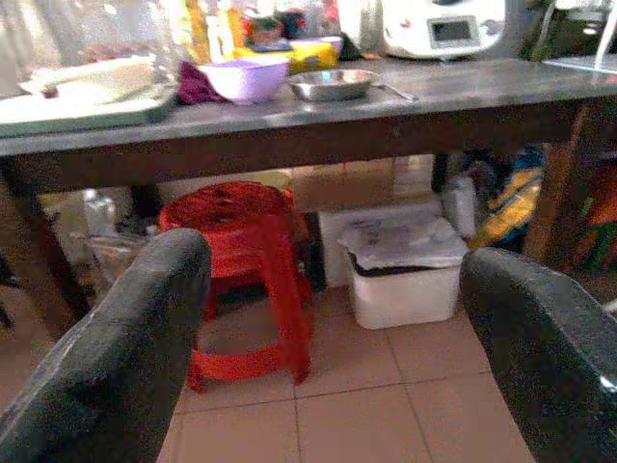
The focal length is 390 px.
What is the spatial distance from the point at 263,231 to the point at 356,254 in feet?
0.998

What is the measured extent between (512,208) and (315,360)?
2.164ft

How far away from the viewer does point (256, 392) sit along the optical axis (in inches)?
38.43

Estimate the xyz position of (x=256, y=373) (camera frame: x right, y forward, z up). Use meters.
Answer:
(-0.131, 0.937, -0.342)

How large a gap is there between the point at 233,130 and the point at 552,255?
683mm

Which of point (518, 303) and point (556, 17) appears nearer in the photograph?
point (518, 303)

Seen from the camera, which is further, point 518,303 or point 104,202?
point 104,202

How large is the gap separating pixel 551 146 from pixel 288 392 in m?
0.799

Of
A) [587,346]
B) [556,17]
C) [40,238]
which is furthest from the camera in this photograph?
[556,17]

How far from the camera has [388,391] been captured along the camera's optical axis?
0.959m

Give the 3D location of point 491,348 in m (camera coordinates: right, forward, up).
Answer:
(0.041, 0.088, -0.026)

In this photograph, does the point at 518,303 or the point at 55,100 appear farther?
the point at 55,100

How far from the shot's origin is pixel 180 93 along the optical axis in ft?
2.198

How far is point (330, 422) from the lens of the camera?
90.1cm

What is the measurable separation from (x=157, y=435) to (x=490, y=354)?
0.236 feet

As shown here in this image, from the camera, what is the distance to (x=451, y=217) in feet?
3.751

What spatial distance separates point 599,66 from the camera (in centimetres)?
77.4

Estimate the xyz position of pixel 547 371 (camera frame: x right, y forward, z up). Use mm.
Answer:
(41, 67, -24)

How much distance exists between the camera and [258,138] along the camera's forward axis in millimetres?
588

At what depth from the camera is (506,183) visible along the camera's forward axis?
1049 mm

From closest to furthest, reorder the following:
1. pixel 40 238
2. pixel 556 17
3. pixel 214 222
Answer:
pixel 40 238, pixel 214 222, pixel 556 17

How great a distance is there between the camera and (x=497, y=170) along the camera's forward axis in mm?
1131

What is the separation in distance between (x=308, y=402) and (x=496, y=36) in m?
0.981
